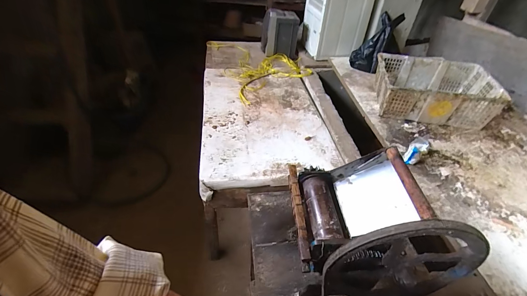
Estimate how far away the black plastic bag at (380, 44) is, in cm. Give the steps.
Endpoints: (404, 13), (359, 70)
Real span ≈ 41.0 cm
Span in the image = √((404 − 359)² + (70 − 13)²) = 73 px
Focal length ≈ 260 px
Depth = focal length × real span ÷ span in the image = 260 × 41.0 ÷ 73 = 146.0 cm
